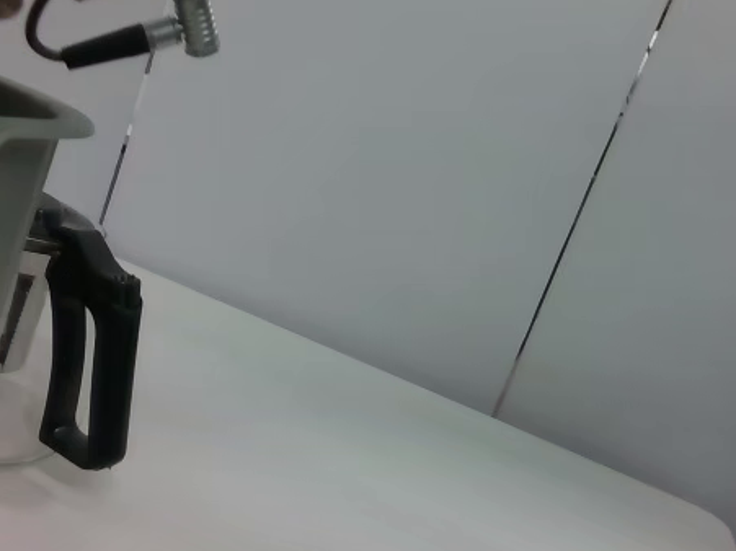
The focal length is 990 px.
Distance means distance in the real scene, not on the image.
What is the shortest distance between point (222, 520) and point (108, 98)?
46.3 cm

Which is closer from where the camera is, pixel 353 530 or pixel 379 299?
pixel 353 530

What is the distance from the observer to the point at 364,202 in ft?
2.743

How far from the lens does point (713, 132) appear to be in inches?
30.68

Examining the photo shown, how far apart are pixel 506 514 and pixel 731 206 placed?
0.321 metres

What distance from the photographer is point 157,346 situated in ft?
2.265

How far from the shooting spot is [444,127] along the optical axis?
32.05 inches

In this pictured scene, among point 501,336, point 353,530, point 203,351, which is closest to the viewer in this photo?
point 353,530

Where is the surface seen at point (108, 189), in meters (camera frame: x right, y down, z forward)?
(-0.227, -0.075, 0.868)

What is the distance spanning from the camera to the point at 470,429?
30.34 inches

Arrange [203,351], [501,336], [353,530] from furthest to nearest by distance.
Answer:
[501,336] > [203,351] > [353,530]

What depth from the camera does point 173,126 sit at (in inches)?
33.51

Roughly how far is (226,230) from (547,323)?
285mm

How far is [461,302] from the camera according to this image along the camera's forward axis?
0.835 m

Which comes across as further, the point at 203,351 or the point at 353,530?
the point at 203,351

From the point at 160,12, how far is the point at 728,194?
0.478m

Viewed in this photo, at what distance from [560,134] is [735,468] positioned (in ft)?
0.996

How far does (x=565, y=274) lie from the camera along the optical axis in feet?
2.676

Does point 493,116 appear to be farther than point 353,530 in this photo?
Yes

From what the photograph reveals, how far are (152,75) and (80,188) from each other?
116 mm

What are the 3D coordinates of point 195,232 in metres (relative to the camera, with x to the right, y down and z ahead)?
(-0.151, -0.038, 0.866)

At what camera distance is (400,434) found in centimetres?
70.0

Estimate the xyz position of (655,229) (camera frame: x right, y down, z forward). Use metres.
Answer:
(0.228, -0.037, 0.797)
